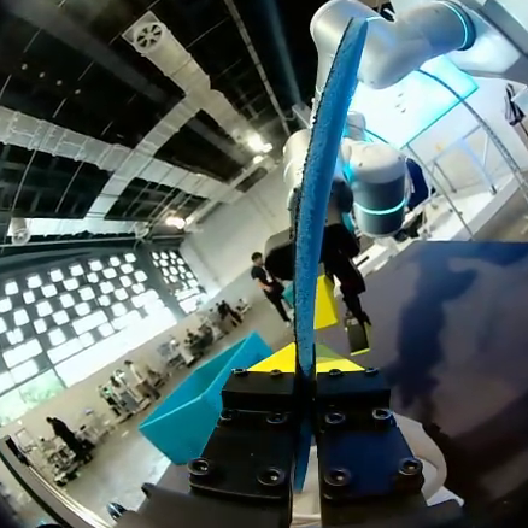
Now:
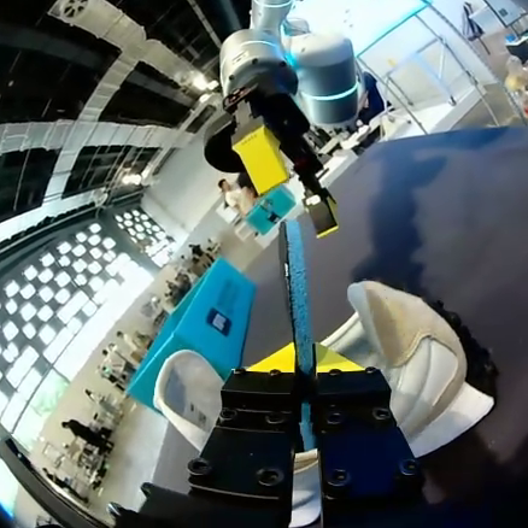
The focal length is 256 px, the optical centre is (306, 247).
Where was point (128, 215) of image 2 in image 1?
[165, 255]
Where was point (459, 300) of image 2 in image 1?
[461, 415]
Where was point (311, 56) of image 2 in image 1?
[367, 172]
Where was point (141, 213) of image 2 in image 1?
[178, 257]
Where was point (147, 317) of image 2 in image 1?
[162, 356]
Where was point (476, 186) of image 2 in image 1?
[499, 307]
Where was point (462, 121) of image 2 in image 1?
[500, 211]
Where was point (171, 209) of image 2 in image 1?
[208, 260]
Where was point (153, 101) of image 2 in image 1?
[209, 152]
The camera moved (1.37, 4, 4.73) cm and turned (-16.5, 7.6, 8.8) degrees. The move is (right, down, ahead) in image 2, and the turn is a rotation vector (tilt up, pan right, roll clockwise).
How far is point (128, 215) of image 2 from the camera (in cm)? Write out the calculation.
Same point in image 1: (165, 255)
Lens distortion: too large to triangulate
Depth ≈ 746.3 cm
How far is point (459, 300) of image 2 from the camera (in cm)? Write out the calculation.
Same point in image 1: (461, 415)
Lens distortion: too large to triangulate
Depth ≈ 19.9 cm
